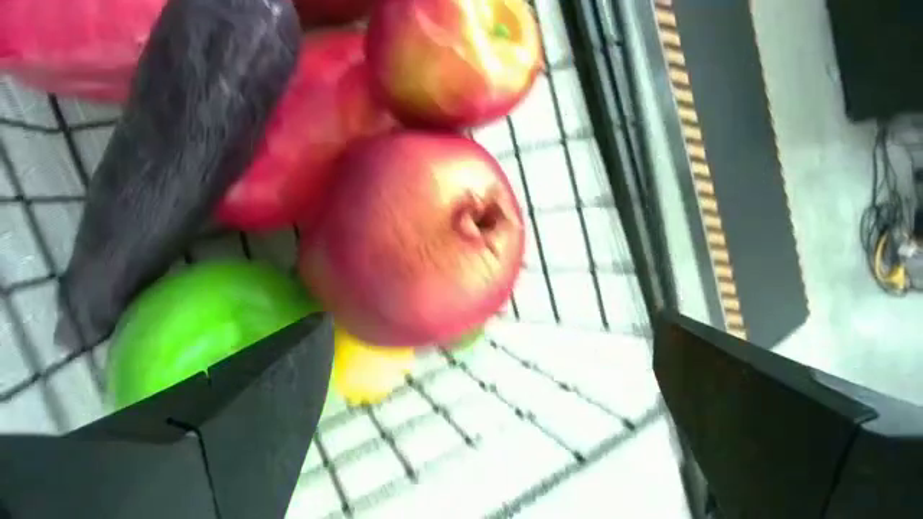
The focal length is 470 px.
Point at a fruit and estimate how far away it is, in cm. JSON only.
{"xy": [453, 49], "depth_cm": 15.3}
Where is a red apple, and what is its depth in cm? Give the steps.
Pixel: (411, 260)
Edge pixels: (402, 344), (423, 133)
Apparent span = sqrt((423 - 402)**2 + (344 - 133)**2) = 212 px
Physical span ~ 7.1 cm
Distance from the camera = focal length * physical span / apparent span = 470 * 7.1 / 212 = 15.7 cm
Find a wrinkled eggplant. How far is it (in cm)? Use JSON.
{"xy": [217, 65], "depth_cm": 13.2}
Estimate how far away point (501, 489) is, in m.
0.299
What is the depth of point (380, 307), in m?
0.151
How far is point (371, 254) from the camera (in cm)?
14.6
